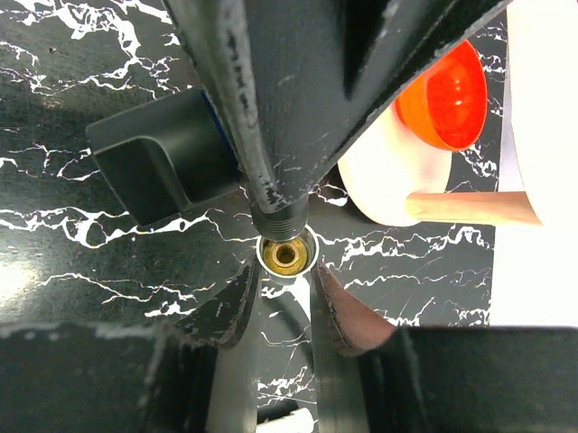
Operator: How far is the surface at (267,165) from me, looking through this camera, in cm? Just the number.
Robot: 6.9
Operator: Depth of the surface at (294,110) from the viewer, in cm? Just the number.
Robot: 5.9
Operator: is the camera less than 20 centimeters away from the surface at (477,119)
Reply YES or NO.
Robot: NO
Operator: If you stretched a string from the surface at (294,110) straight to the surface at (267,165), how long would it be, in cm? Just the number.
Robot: 1.3
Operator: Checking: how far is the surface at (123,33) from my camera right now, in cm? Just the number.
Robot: 25.3
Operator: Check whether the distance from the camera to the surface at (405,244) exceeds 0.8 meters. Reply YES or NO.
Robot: NO
